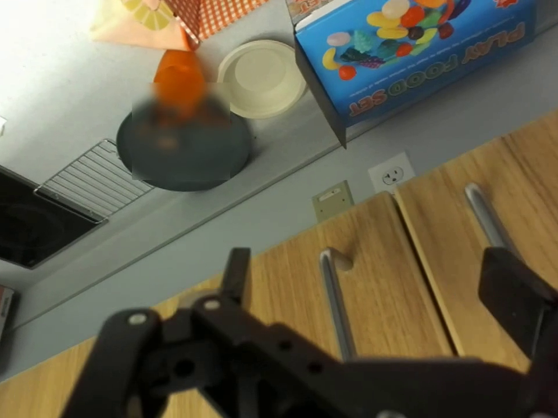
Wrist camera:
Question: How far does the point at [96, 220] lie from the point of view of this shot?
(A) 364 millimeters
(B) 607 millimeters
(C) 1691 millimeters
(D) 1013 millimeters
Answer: (D) 1013 millimeters

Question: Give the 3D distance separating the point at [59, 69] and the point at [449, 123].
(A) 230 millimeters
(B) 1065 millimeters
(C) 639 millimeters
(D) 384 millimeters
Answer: (C) 639 millimeters

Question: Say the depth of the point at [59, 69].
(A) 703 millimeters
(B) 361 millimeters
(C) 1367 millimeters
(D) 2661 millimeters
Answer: (A) 703 millimeters

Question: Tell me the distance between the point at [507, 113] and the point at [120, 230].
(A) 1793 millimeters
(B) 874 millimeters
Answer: (B) 874 millimeters

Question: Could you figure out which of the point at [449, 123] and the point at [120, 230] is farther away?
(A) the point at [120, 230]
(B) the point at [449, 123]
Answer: (A) the point at [120, 230]

